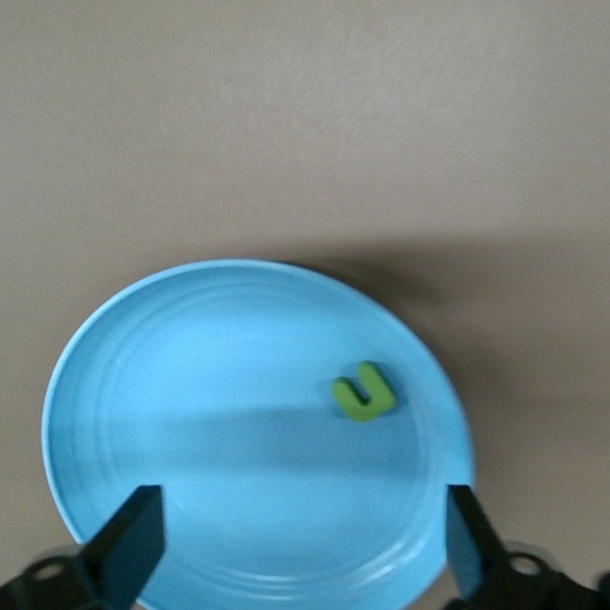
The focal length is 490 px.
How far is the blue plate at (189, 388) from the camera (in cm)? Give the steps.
True size ≈ 19.1 cm
Edge pixels: (42, 434), (467, 434)
Size in pixels = 467 - 42 = 425 px
Depth = focal length · true size / size in pixels = 490 · 19.1 / 425 = 22.0 cm
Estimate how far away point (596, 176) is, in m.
0.20
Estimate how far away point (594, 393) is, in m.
0.22
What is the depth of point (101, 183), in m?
0.22
